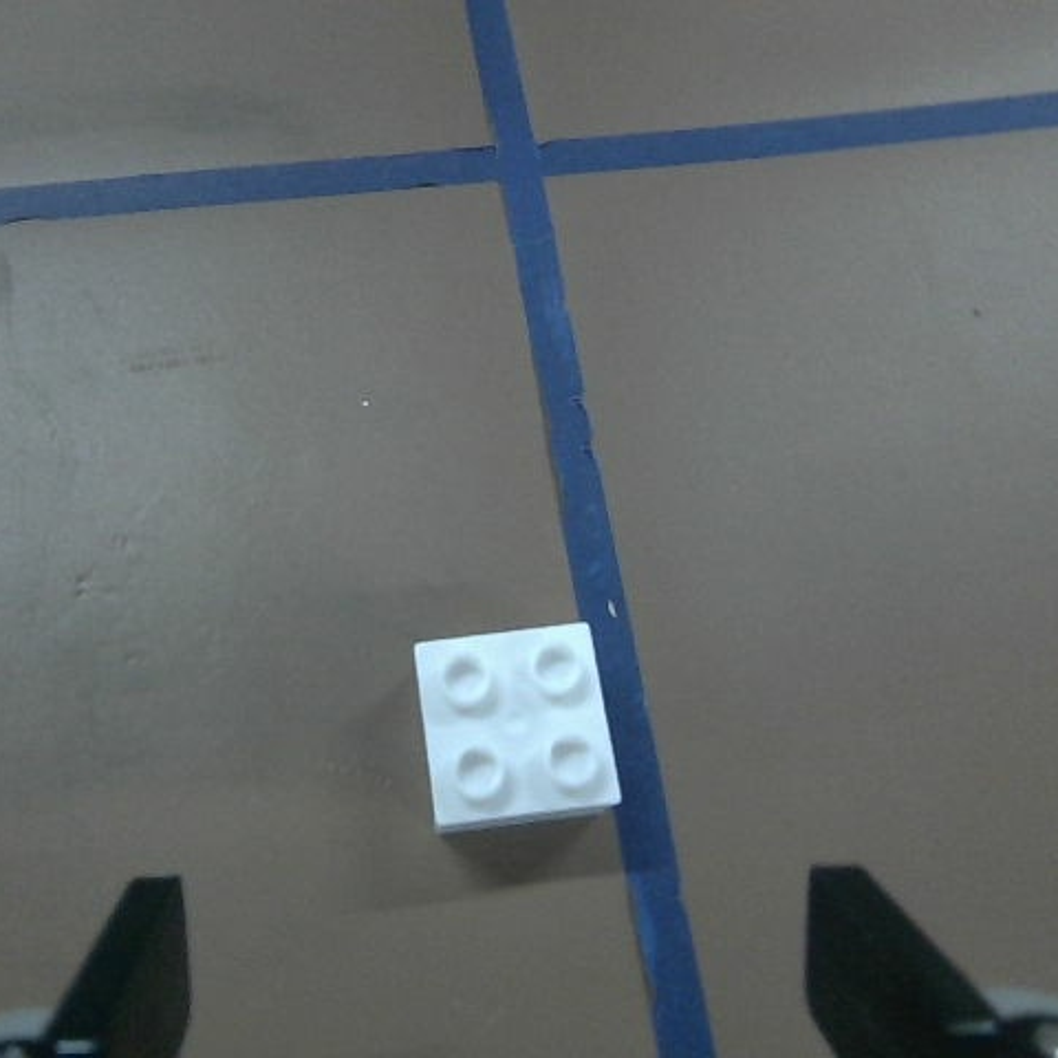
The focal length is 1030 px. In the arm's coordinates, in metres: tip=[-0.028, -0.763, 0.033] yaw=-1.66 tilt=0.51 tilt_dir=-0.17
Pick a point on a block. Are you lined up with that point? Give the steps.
Block: pixel (510, 699)
Spot straight below the gripper: (475, 906)
Error right in the image ≈ 0.006 m
Error up in the image ≈ 0.033 m
Image right, in the arm's axes = (cos(yaw), sin(yaw)) = (cos(-1.66), sin(-1.66)) = (-0.089, -0.996)
Image up, in the arm's axes = (-sin(yaw), cos(yaw)) = (0.996, -0.089)
Move = error right × image right + error up × image up = 0.006 × (-0.089, -0.996) + 0.033 × (0.996, -0.089) = (0.032, -0.009) m
New position = tip + move = (-0.028, -0.763) + (0.032, -0.009) = (0.004, -0.772) m
Distance to move = √(0.032² + (-0.009)²) = 0.033 m
Lined up (within 0.02 m)? 0.033 ≥ 0.02, so no
